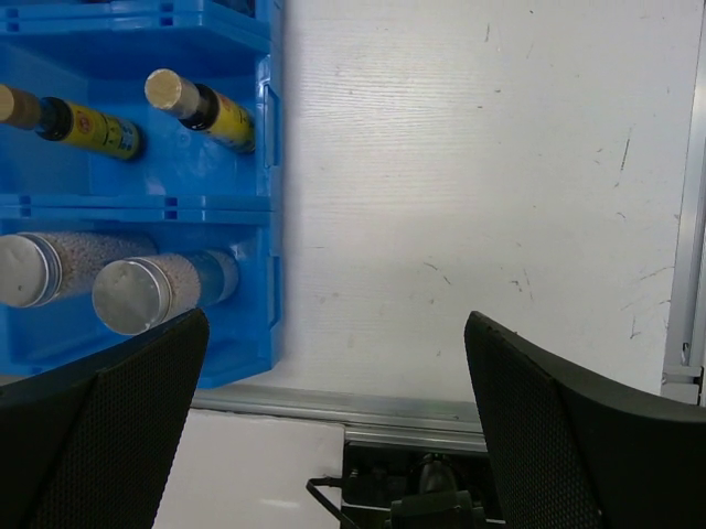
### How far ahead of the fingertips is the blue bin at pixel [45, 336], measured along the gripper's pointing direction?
about 5.2 inches

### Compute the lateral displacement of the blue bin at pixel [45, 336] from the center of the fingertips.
11.7 inches to the left

